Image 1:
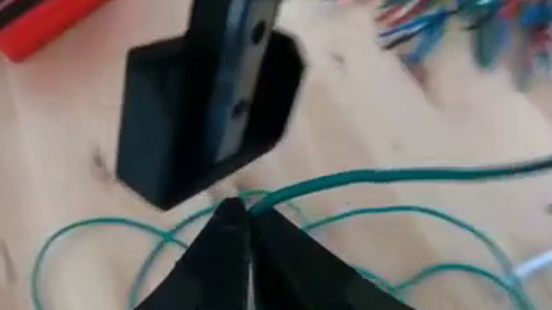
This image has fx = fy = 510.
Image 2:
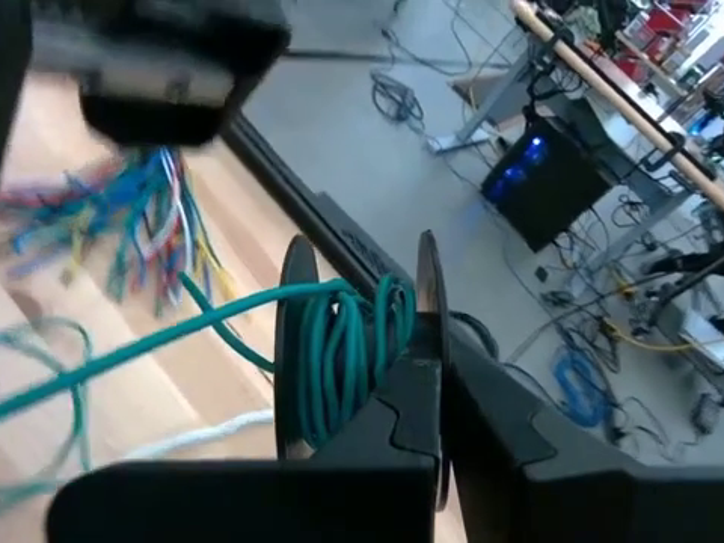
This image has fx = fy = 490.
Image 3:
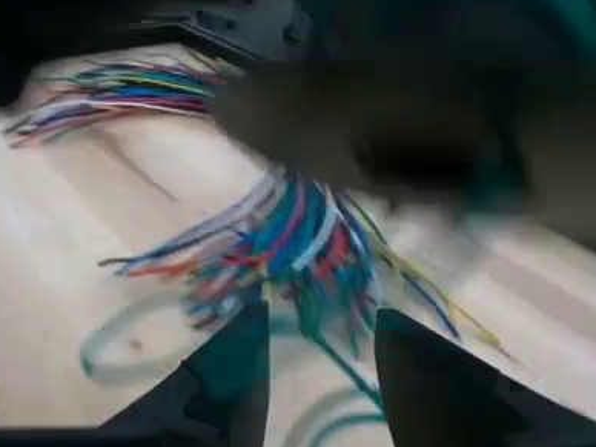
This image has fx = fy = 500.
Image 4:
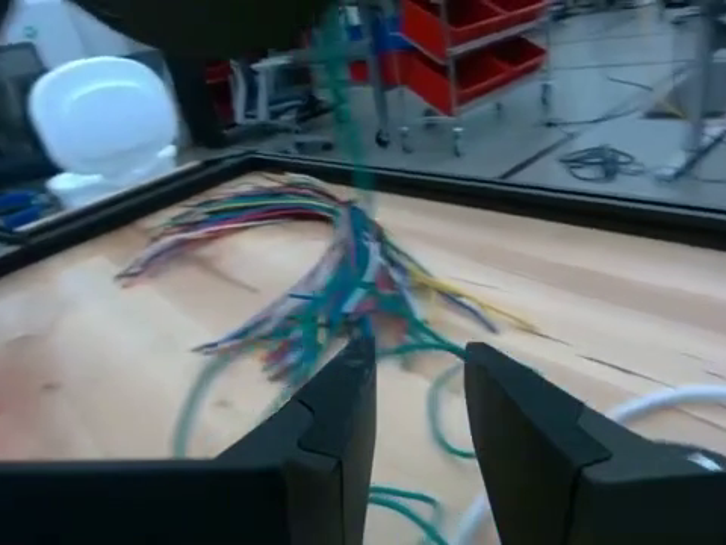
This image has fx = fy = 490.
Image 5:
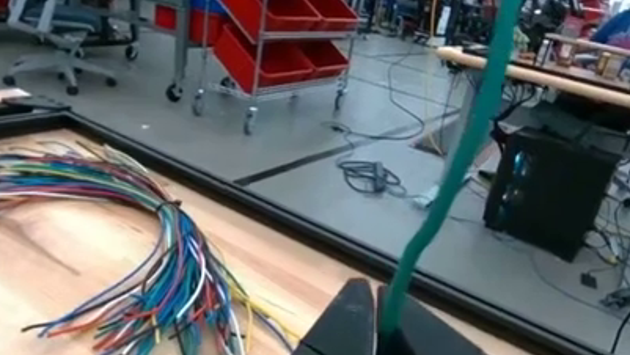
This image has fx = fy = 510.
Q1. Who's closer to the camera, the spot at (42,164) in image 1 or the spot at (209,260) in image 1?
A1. The spot at (209,260) in image 1 sits closer.

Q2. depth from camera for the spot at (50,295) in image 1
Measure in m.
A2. About 0.259 m.

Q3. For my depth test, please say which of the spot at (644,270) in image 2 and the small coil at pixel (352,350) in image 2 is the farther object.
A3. That's the spot at (644,270) in image 2.

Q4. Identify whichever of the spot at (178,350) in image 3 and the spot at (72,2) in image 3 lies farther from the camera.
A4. The spot at (178,350) in image 3 is deeper.

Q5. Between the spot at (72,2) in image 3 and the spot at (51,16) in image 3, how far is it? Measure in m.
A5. The distance is about 0.006 m.

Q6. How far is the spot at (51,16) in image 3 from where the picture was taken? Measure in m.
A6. The depth is 0.084 m.

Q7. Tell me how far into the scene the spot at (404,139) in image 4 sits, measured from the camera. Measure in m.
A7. Maybe 3.331 m.

